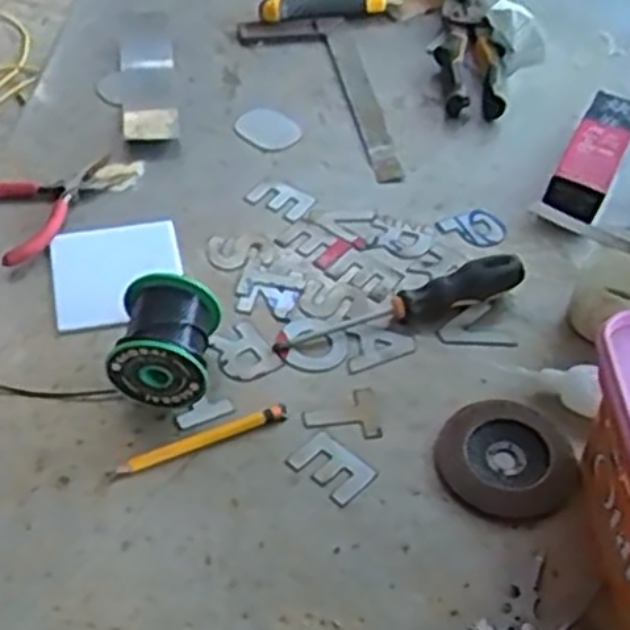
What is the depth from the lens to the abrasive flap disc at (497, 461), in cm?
63.1
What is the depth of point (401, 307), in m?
0.680
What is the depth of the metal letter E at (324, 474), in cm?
62.7
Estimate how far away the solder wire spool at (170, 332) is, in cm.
64.5
